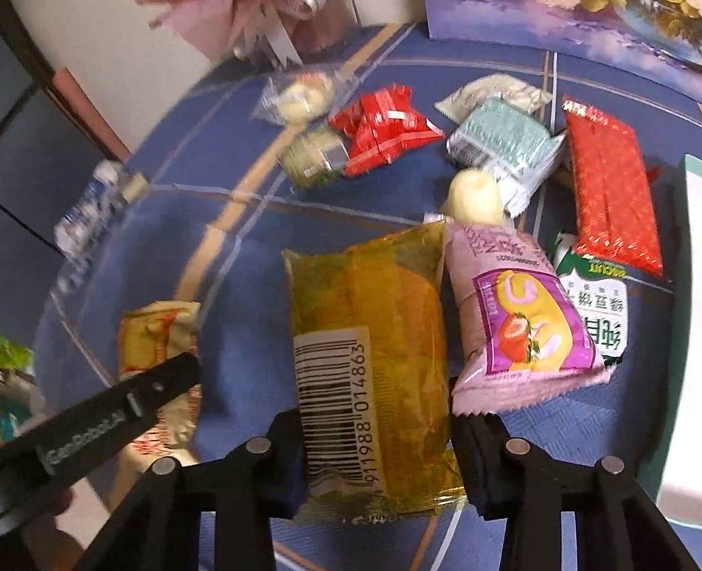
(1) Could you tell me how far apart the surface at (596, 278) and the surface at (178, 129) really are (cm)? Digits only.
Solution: 56.2
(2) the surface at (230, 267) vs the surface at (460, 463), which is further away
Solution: surface at (230, 267)
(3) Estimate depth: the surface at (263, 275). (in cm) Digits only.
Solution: 21.8
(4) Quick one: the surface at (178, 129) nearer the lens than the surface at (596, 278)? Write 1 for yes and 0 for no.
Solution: 0
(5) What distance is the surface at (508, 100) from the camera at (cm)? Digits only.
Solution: 20.5
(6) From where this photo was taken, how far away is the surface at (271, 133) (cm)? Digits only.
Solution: 30.7
